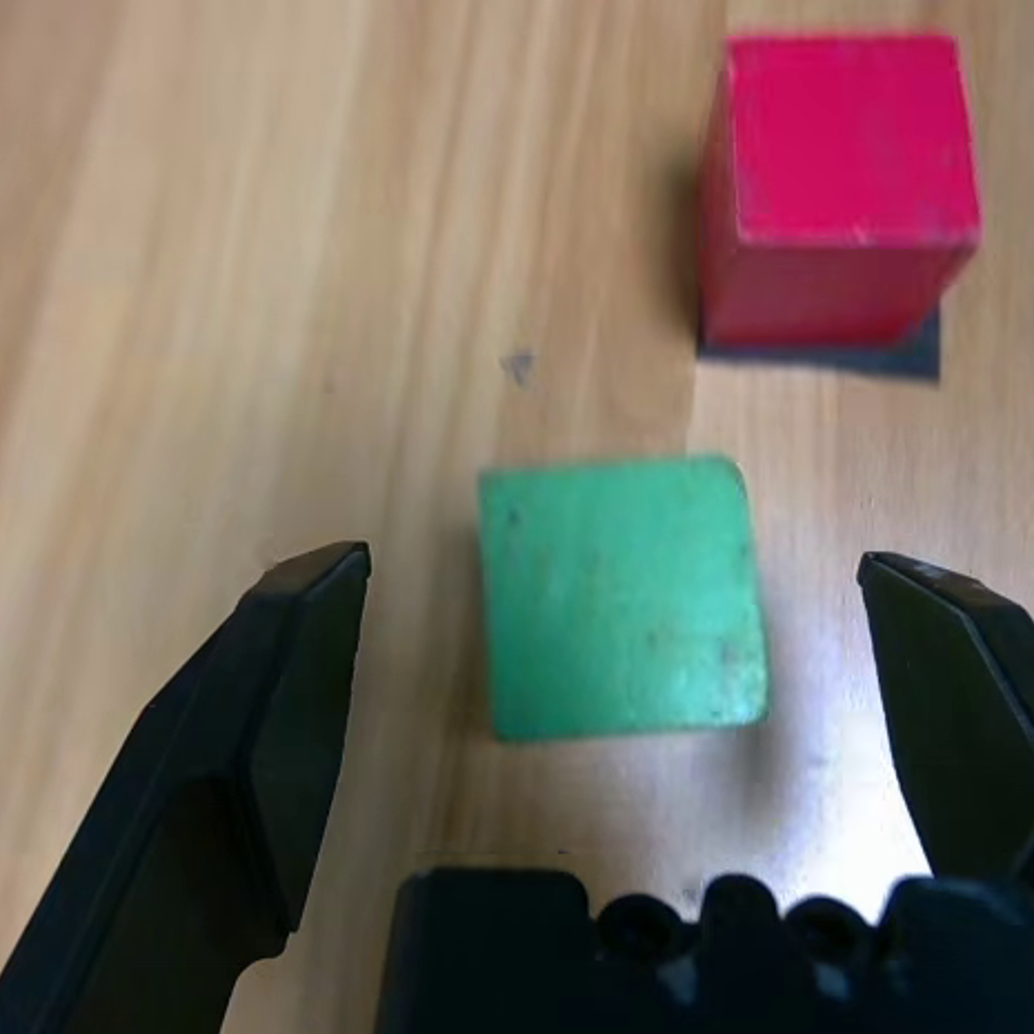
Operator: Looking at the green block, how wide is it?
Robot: 37 mm.
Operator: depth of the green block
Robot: 119 mm.
